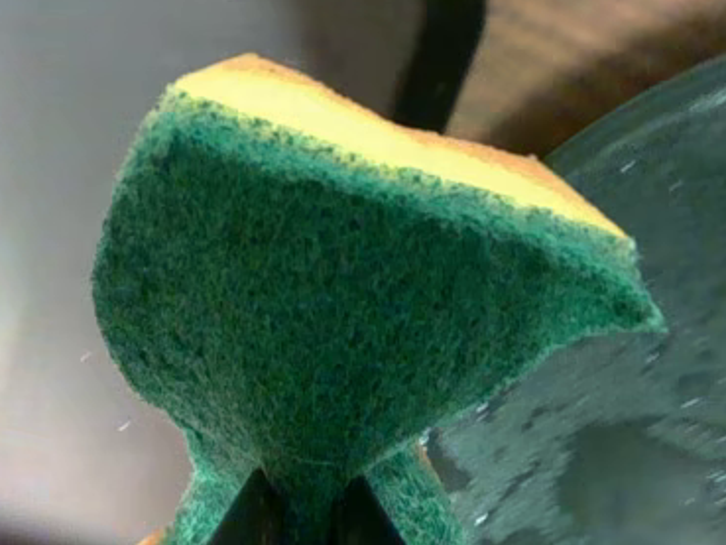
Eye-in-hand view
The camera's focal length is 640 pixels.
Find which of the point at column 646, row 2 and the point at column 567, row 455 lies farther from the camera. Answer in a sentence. It's the point at column 567, row 455.
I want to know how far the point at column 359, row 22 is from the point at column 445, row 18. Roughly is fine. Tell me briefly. Roughly 3 centimetres.
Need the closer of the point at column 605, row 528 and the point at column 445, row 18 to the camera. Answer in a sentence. The point at column 445, row 18 is the nearer one.
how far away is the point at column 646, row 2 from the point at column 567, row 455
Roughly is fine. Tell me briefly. Roughly 17 centimetres.
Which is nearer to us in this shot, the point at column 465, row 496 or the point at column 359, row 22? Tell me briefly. The point at column 359, row 22, it seems.
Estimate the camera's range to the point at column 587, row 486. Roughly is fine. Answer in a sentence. The depth is 27 centimetres.
